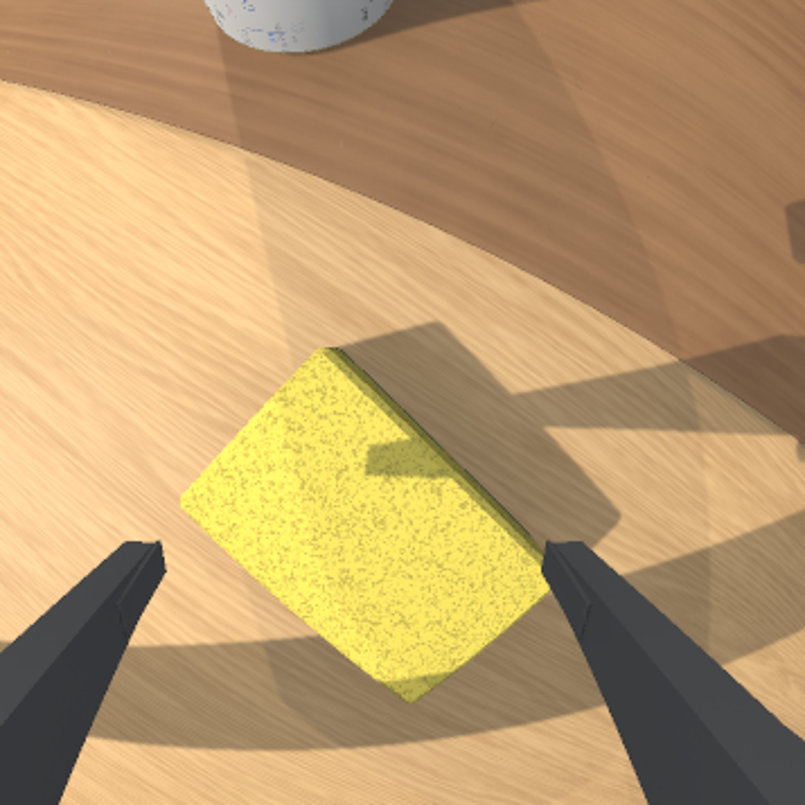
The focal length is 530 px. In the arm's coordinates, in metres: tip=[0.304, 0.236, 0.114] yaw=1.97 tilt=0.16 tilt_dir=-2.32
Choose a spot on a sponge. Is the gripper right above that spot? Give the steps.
Sponge: pixel (368, 528)
Where the gripper would land: (364, 499)
Error right in the image ~ 0.001 m
Error up in the image ~ -0.009 m
Image right, in the arm's axes = (cos(yaw), sin(yaw)) = (cos(1.97), sin(1.97)) = (-0.389, 0.921)
Image up, in the arm's axes = (-sin(yaw), cos(yaw)) = (-0.921, -0.389)
Move = error right * image right + error up * image up = 0.001 * (-0.389, 0.921) + (-0.009) * (-0.921, -0.389) = (0.008, 0.004) m
New position = tip + move = (0.304, 0.236) + (0.008, 0.004) = (0.312, 0.240) m
Length of the move = sqrt(0.008**2 + 0.004**2) = 0.009 m
Lined up (within 0.02 m)? 0.009 < 0.02, so yes
